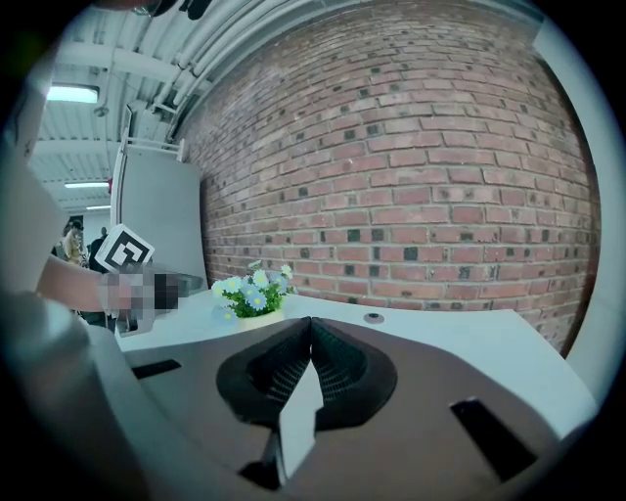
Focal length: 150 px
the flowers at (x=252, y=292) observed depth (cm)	28
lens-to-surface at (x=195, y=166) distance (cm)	76
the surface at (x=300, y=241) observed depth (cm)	58
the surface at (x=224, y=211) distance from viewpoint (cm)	80
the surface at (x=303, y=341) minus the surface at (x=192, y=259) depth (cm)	-71
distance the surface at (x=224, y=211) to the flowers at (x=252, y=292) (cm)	72
